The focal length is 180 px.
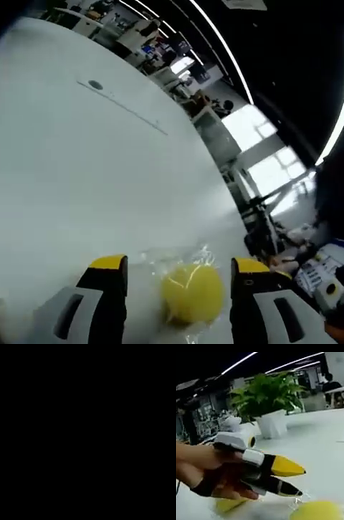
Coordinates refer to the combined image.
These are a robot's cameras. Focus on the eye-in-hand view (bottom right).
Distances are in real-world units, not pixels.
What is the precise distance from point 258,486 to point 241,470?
4.1cm

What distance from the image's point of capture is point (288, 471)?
29.8 cm

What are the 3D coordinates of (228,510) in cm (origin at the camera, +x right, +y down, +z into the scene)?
(-8.5, 17.0, 41.9)

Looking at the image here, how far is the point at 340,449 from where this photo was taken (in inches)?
20.52

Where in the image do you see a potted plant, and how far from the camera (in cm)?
(269,398), 87.7 cm

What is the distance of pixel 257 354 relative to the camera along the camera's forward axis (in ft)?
18.286

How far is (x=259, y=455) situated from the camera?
307mm

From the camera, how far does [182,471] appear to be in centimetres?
30.0

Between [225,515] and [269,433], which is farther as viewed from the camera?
[269,433]

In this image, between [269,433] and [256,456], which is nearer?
[256,456]

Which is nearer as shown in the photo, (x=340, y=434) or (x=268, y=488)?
(x=268, y=488)

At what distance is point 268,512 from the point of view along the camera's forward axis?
36.0 cm

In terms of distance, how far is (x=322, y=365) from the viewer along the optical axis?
538.0cm

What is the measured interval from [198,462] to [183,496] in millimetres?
416

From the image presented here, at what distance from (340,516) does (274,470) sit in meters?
0.130

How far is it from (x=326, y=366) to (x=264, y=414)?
5.259 m

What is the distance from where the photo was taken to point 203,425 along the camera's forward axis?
606.8 cm

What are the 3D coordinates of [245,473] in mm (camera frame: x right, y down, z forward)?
(-27, 64, 320)
